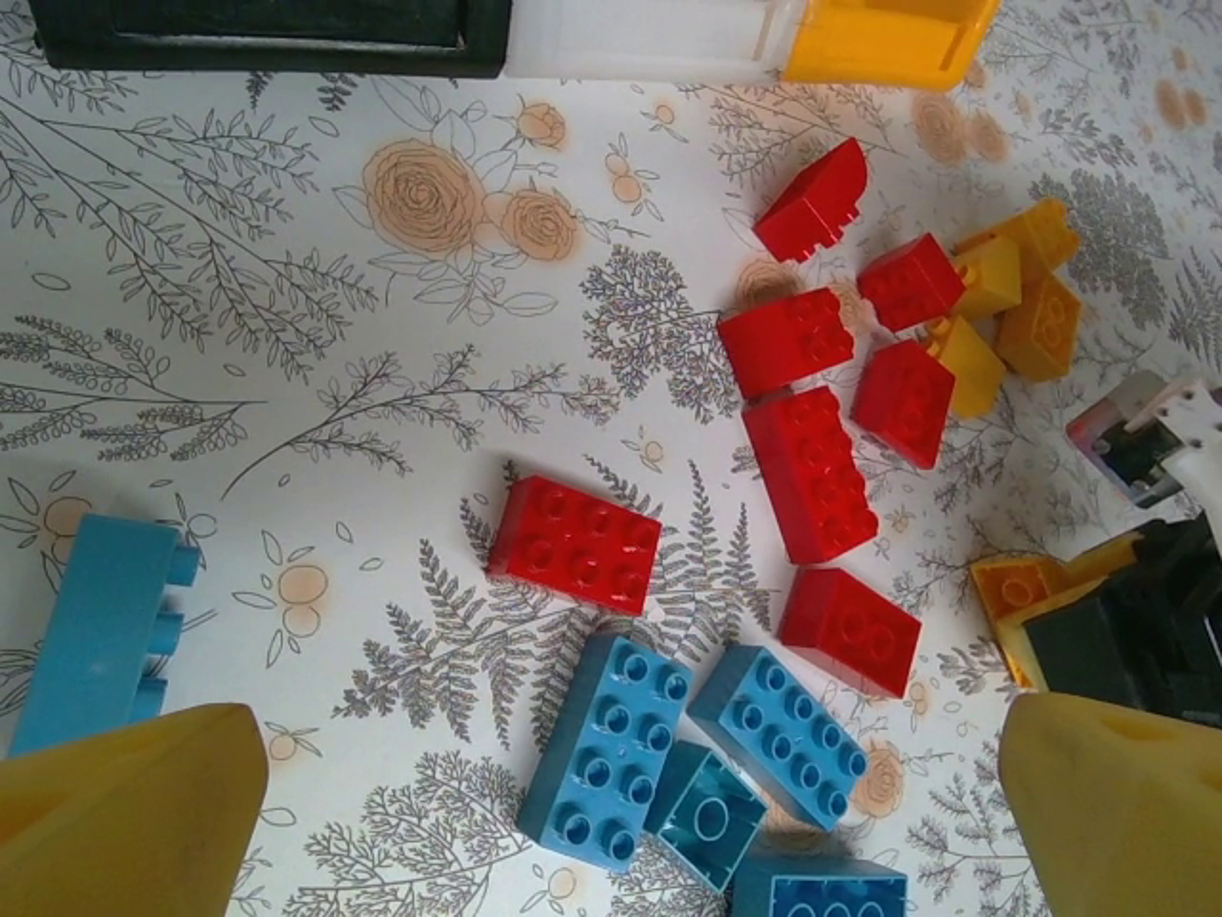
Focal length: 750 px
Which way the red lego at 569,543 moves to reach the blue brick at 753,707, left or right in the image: right.
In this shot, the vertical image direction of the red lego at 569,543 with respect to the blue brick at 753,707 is up.
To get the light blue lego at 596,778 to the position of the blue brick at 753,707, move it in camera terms 2.0 inches to the right, 0.4 inches up and 1.1 inches forward.
